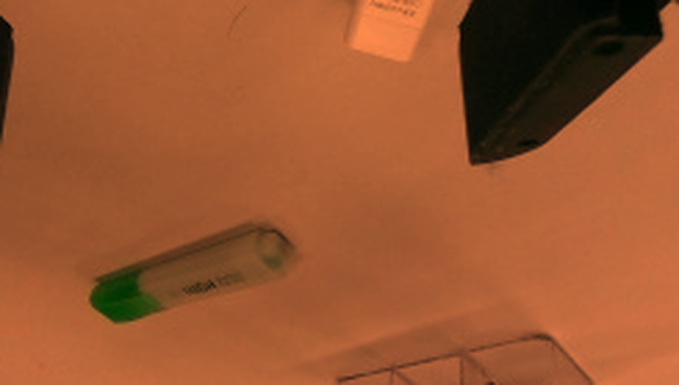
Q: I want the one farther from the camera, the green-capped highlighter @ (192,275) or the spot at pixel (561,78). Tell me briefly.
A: The green-capped highlighter @ (192,275) is deeper.
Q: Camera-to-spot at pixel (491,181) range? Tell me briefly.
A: Approximately 8.8 in.
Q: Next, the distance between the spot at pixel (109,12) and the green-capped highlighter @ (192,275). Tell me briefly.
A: Estimated: 5.0 in.
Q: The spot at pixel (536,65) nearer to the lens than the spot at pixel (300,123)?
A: Yes.
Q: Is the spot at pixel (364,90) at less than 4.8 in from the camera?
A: No.
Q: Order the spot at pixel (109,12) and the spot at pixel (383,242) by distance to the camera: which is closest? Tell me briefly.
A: The nearer one is the spot at pixel (109,12).
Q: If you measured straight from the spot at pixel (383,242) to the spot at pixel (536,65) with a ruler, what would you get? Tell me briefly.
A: ~7.3 in
